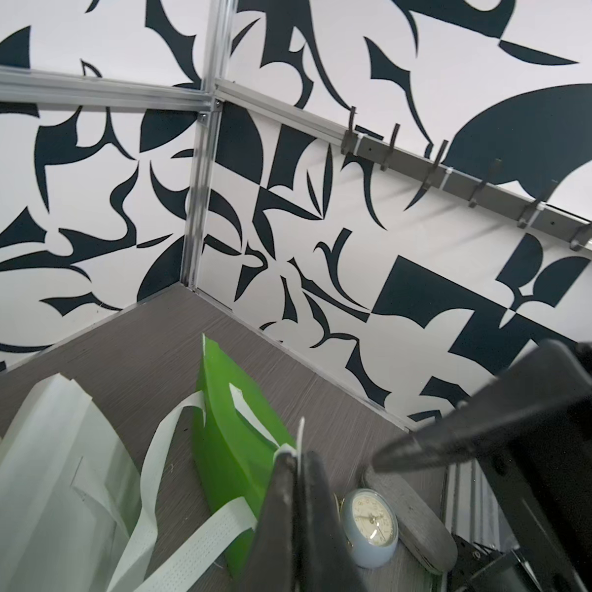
Operator: Quick one: lateral offset from the jaws to the white bag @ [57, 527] in cm? Leave out the unit. Count left as positive.
Robot: 16.6
Operator: Measured only along the gripper's pointing direction, how far away from the fingertips is the white bag in cm? Leave out the unit.
Robot: 7.4
Operator: For the hand to aim right at the white bag, up or down according to its camera?
Robot: down
